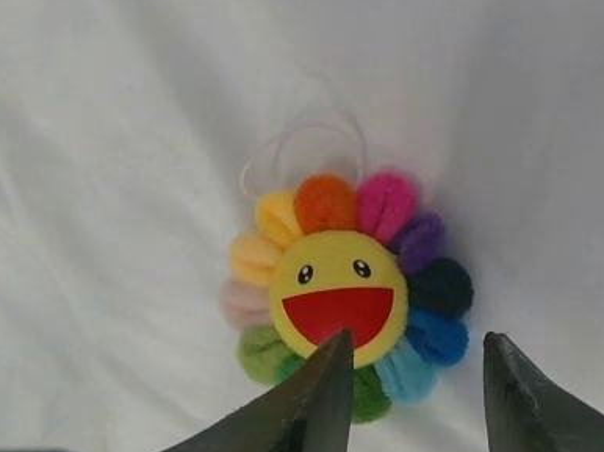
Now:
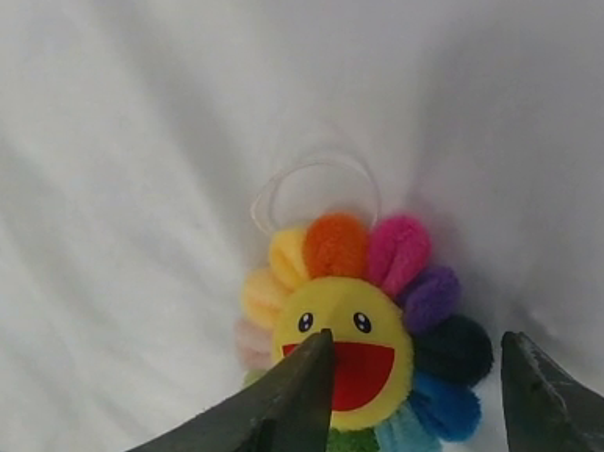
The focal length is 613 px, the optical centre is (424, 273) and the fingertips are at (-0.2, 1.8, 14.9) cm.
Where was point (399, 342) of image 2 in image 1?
[397, 283]
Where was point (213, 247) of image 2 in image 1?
[213, 209]
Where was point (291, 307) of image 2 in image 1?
[288, 262]
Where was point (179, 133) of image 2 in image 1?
[182, 104]
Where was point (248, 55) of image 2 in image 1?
[249, 31]
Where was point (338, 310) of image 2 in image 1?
[338, 260]
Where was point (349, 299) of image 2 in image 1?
[347, 249]
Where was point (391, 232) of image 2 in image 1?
[381, 186]
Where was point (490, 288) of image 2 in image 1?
[471, 230]
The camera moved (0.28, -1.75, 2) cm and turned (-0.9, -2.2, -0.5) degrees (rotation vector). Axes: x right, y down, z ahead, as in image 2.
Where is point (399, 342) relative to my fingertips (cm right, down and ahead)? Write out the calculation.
Match in image 1: (397, 283)
Lens distortion: small
With the camera's turn undone = (397, 283) rotated by (0.9, 2.2, 0.5) degrees = (421, 273)
Disparity in y = 273 - 342 = -69 px
Pixels from centre = 273 - 273 = 0 px
Depth = (focal length * move down - pixels from centre * move ahead) / disparity = (613 * (-1.75) - 0 * 2) / (-69) = (-1072.75 - 0) / (-69) = -1072.75 / (-69) = 15.5 cm
Right of the camera = (x - centre x) * depth / focal length = (399 - 424) * 15.5 / 613 = -0.6 cm
Down from the camera = (y - centre y) * depth / focal length = (342 - 273) * 15.5 / 613 = 1.7 cm
From the fingertips = (right, down, depth) - fingertips = (-0.6, 1.7, 15.5) - (-0.2, 1.8, 14.9) = (-0.4, -0.1, 0.6) cm
Between the fingers? yes
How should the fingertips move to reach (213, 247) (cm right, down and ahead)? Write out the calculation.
Match in image 1: (213, 209)
Lens distortion: small
With the camera's turn undone = (213, 209) rotated by (0.9, 2.2, 0.5) degrees = (239, 198)
Disparity in y = 198 - 247 = -49 px
Pixels from centre = 198 - 273 = -75 px
Depth = (focal length * move down - pixels from centre * move ahead) / disparity = (613 * (-1.75) - (-75) * 2) / (-49) = (-1072.75 - (-150)) / (-49) = -922.75 / (-49) = 18.8 cm
Right of the camera = (x - centre x) * depth / focal length = (213 - 424) * 18.8 / 613 = -6.5 cm
Down from the camera = (y - centre y) * depth / focal length = (247 - 273) * 18.8 / 613 = -0.8 cm
From the fingertips = (right, down, depth) - fingertips = (-6.5, -0.8, 18.8) - (-0.2, 1.8, 14.9) = (-6.3, -2.6, 3.9) cm
Between the fingers? no
